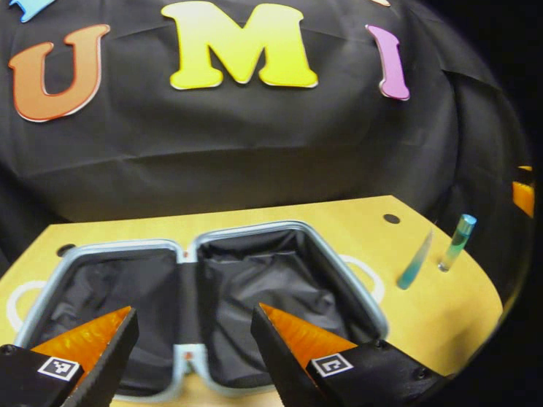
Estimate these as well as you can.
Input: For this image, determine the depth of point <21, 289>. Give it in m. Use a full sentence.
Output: The range from the camera to point <21, 289> is 0.198 m.
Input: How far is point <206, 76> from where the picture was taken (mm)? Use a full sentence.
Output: The distance between the lens and point <206, 76> is 406 mm.
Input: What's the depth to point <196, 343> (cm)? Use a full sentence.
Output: Along the camera's viewing axis, point <196, 343> is 18.3 cm out.
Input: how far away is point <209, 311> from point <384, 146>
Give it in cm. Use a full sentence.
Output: Point <384, 146> and point <209, 311> are 65.0 cm apart.
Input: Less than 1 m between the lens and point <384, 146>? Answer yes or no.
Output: yes
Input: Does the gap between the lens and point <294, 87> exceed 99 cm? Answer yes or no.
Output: no
